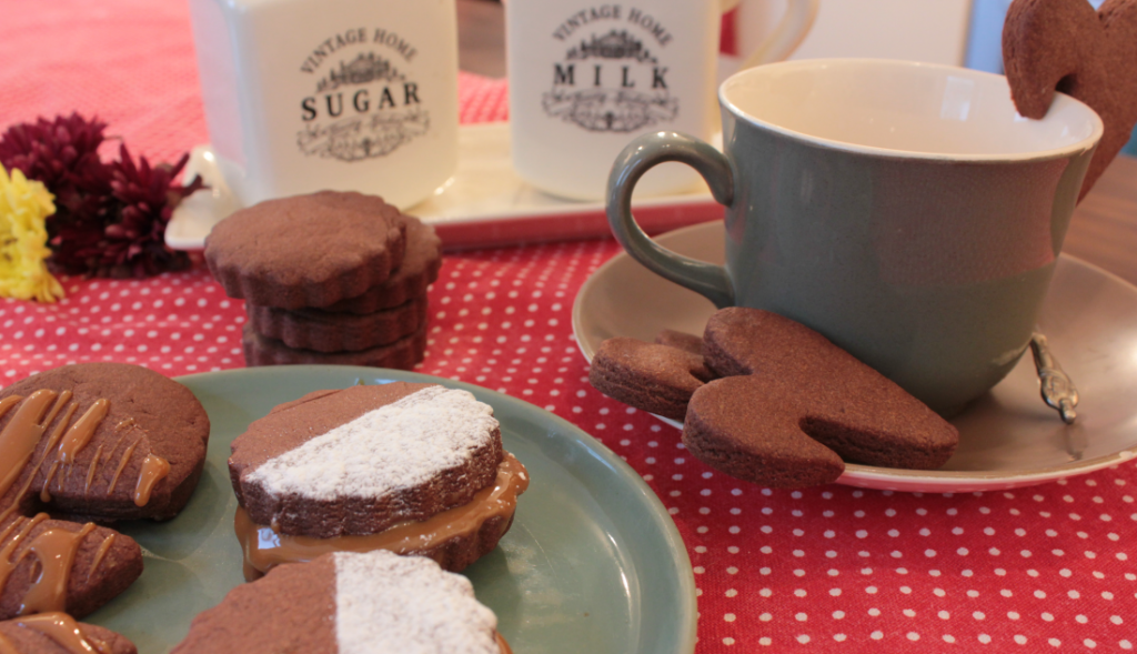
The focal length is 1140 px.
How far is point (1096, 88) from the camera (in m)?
0.302
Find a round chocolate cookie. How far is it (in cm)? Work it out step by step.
Pixel: (307, 248)
Endpoints: (207, 262), (405, 234)
Apparent size = √((405 − 207)² + (262 − 234)²) = 200 px
True size ≈ 5.7 cm
Depth = focal length × true size / apparent size = 1140 × 5.7 / 200 = 32.5 cm
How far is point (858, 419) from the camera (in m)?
0.262
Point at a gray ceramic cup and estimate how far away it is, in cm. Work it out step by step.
Pixel: (881, 213)
Endpoints: (614, 169), (1060, 243)
Apparent size = √((1060 − 614)² + (243 − 169)²) = 452 px
True size ≈ 11.5 cm
Depth = focal length × true size / apparent size = 1140 × 11.5 / 452 = 29.0 cm
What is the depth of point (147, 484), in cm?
25.8
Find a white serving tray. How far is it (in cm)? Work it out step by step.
Pixel: (466, 200)
Endpoints: (175, 209), (721, 209)
Apparent size = 721 − 175 = 546 px
True size ≈ 20.9 cm
Depth = focal length × true size / apparent size = 1140 × 20.9 / 546 = 43.6 cm
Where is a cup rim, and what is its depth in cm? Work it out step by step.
Pixel: (906, 153)
Endpoints: (718, 92), (1097, 140)
Apparent size = √((1097 − 718)² + (140 − 92)²) = 382 px
True size ≈ 9.1 cm
Depth = focal length × true size / apparent size = 1140 × 9.1 / 382 = 27.2 cm
